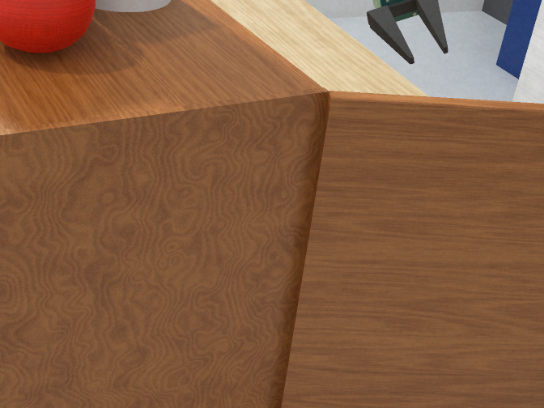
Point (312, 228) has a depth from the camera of 0.64 m.
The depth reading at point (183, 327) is 0.64 m.
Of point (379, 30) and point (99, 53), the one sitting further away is point (379, 30).
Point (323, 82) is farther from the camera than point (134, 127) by 1.30 m.
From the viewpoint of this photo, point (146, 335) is 0.63 m away.
